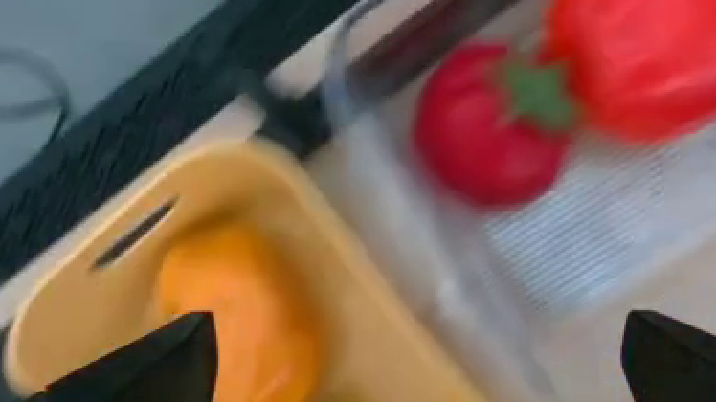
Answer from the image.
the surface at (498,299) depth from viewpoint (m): 0.291
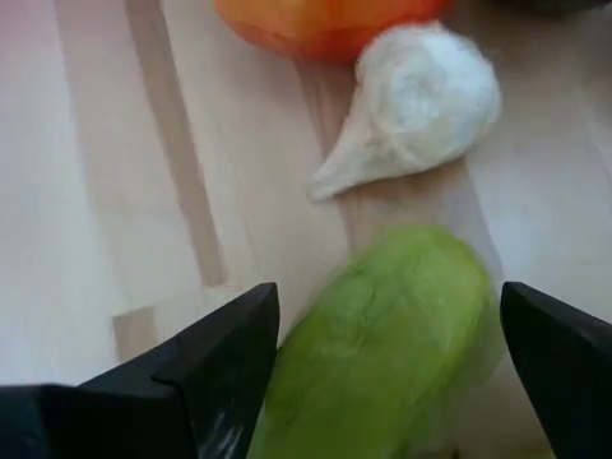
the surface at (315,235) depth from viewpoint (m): 0.144
